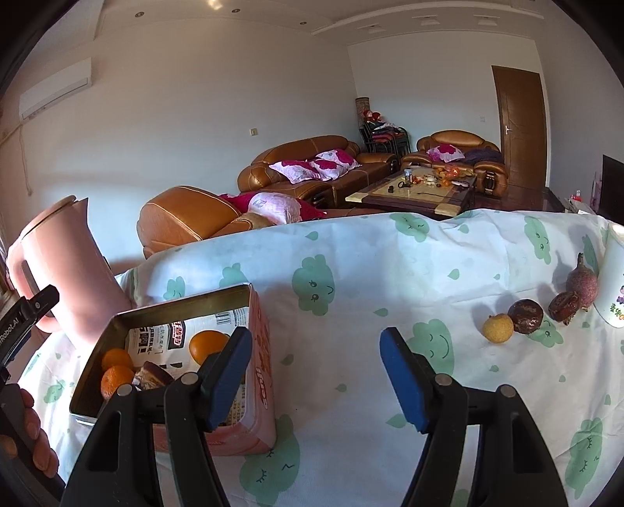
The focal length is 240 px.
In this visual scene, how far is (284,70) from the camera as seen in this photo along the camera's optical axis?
2.40 m

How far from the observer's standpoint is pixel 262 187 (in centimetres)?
225.8

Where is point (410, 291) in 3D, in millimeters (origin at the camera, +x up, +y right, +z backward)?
(-23, 98, -230)

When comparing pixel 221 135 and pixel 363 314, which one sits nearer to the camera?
pixel 363 314

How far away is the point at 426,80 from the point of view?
8.931ft

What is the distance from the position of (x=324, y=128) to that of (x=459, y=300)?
366.0cm

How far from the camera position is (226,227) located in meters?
1.05

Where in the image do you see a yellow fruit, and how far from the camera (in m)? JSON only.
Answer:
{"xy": [497, 328], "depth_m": 0.152}

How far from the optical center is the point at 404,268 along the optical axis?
231mm

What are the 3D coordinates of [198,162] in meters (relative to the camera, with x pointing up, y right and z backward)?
(1.072, -1.167, -2.034)

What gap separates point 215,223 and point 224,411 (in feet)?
3.59

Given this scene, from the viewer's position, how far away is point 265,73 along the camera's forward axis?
7.302 feet

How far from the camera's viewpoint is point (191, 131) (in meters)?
1.86

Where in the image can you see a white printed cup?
[616,277]

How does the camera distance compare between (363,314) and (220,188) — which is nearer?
(363,314)

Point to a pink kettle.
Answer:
(66, 265)

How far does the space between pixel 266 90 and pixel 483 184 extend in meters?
2.96

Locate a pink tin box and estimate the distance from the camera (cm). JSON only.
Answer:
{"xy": [260, 374], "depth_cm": 15.4}

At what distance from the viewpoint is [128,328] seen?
0.767ft

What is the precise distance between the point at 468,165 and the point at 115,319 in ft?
11.26

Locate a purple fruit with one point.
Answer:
[582, 283]
